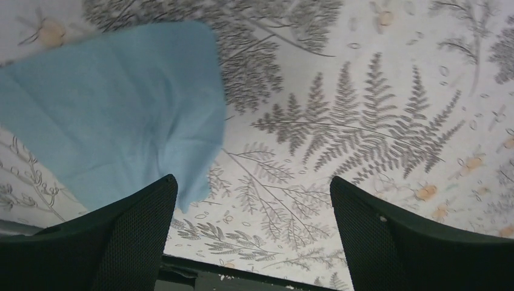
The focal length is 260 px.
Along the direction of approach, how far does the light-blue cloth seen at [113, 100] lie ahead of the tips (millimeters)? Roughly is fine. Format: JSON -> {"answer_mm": 38}
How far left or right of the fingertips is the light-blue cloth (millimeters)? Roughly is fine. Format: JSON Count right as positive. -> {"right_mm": -83}
